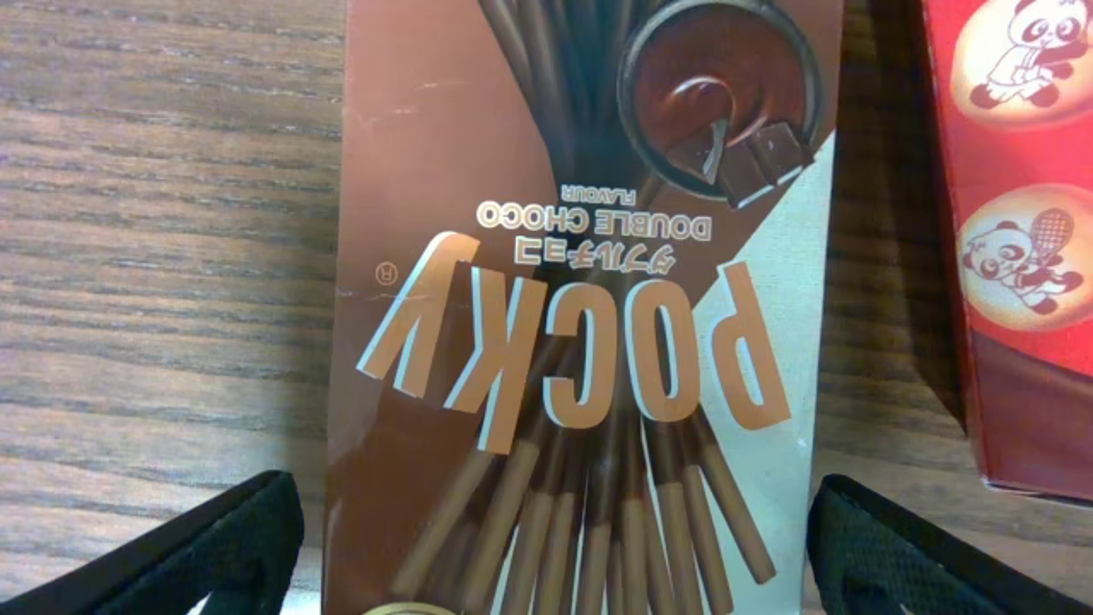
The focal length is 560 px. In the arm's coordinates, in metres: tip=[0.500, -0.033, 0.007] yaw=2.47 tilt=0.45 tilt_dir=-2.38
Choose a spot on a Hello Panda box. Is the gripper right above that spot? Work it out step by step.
Hello Panda box: at (1011, 53)
Where the gripper would land: (545, 504)
Error right in the picture ≈ 0.068 m
Error up in the picture ≈ 0.072 m
Picture right, in the arm's axes = (cos(yaw), sin(yaw)) = (cos(2.47), sin(2.47)) = (-0.783, 0.622)
Picture up, in the arm's axes = (-sin(yaw), cos(yaw)) = (-0.622, -0.783)
Move = error right × picture right + error up × picture up = 0.068 × (-0.783, 0.622) + 0.072 × (-0.622, -0.783) = (-0.098, -0.014) m
Target = tip + move = (0.500, -0.033) + (-0.098, -0.014) = (0.402, -0.047) m
Distance to move = √((-0.098)² + (-0.014)²) = 0.099 m
Lined up (within 0.02 m)? 0.099 ≥ 0.02, so no
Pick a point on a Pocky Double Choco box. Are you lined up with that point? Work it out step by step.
Pocky Double Choco box: at (590, 139)
Where the gripper would land: (545, 504)
Error right in the picture ≈ 0.005 m
Error up in the picture ≈ 0.059 m
Picture right, in the arm's axes = (cos(yaw), sin(yaw)) = (cos(2.47), sin(2.47)) = (-0.783, 0.622)
Picture up, in the arm's axes = (-sin(yaw), cos(yaw)) = (-0.622, -0.783)
Move = error right × picture right + error up × picture up = 0.005 × (-0.783, 0.622) + 0.059 × (-0.622, -0.783) = (-0.041, -0.043) m
Target = tip + move = (0.500, -0.033) + (-0.041, -0.043) = (0.459, -0.076) m
Distance to move = √((-0.041)² + (-0.043)²) = 0.059 m
Lined up (within 0.02 m)? 0.059 ≥ 0.02, so no
